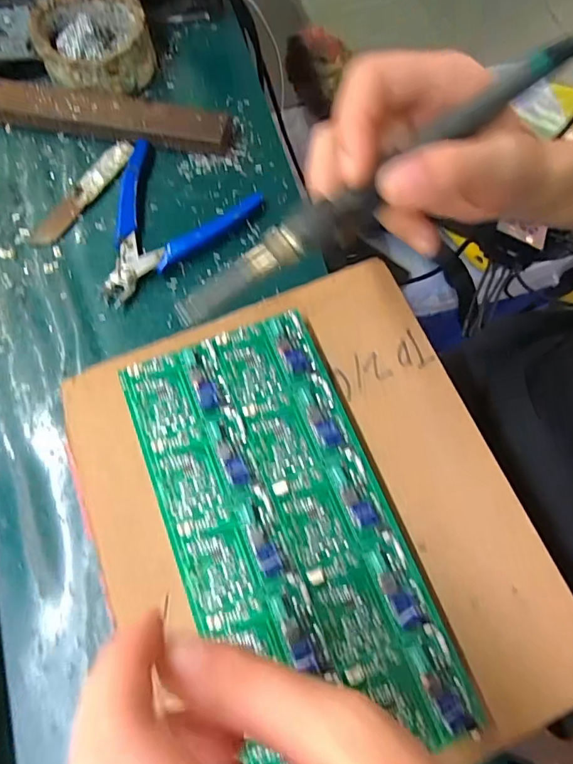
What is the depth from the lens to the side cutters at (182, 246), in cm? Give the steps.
Edges: (107, 298), (262, 195)
Actual span parallel to the image plane ~ 13.0 cm
Span in pixels = sqrt((262 - 107)**2 + (298 - 195)**2) = 186 px
Focal length ~ 490 px
Distance = focal length * actual span / span in pixels = 490 * 13.0 / 186 = 34.2 cm
